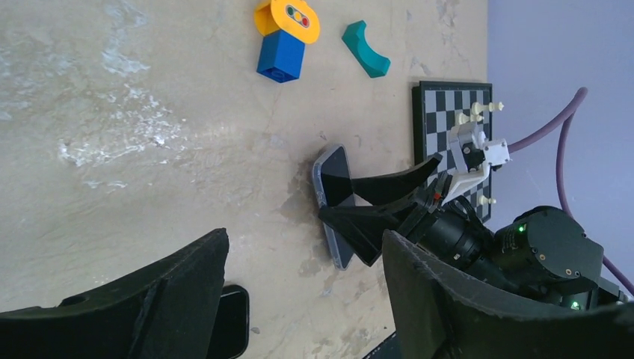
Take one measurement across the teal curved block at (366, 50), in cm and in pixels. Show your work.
True span ≈ 8.0 cm
Endpoints: (349, 24), (383, 76)
Span in the image = √((383 - 349)² + (76 - 24)²) = 62 px
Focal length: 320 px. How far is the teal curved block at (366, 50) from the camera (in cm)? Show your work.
Distance = focal length × true span / span in the image = 320 × 8.0 / 62 = 41.3 cm
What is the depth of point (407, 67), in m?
0.516
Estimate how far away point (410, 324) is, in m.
0.101
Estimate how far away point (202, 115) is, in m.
0.294
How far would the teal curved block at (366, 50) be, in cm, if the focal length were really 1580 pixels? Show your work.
Distance = focal length × true span / span in the image = 1580 × 8.0 / 62 = 203.9 cm
